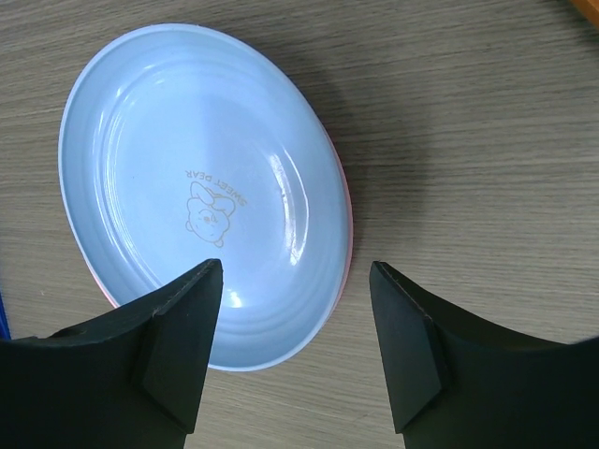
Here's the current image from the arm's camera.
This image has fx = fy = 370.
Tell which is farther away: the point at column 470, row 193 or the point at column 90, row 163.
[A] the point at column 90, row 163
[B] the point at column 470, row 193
[A]
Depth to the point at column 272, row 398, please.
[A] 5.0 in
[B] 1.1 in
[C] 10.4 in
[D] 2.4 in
[C]
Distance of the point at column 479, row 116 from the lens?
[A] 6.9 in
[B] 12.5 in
[A]
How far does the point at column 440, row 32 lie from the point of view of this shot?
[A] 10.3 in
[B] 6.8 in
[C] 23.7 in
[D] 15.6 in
[B]
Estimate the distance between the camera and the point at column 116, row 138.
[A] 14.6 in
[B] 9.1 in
[B]
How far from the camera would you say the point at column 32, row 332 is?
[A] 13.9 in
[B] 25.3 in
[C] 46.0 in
[A]
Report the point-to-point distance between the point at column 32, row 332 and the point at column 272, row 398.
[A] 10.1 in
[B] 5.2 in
[A]
